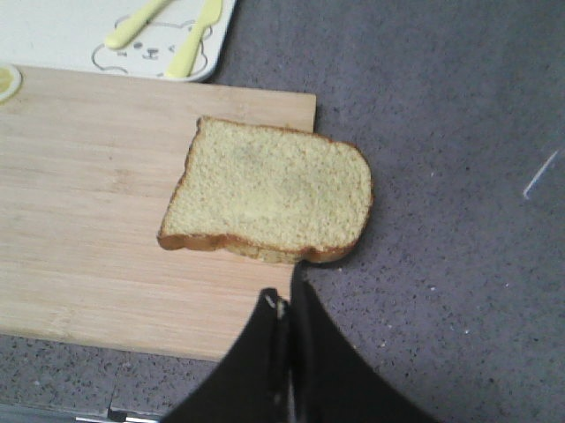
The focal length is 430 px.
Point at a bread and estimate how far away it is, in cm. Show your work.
Position in the image: (271, 194)
Opposite edges: (179, 181), (369, 210)
Size in pixels = √((369 − 179)² + (210 − 181)²) = 192 px
True size ≈ 14.0 cm
Distance = focal length × true size ÷ size in pixels = 430 × 14.0 ÷ 192 = 31.4 cm
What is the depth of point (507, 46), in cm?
46.6
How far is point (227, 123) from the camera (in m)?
0.353
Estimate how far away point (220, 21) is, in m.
0.474
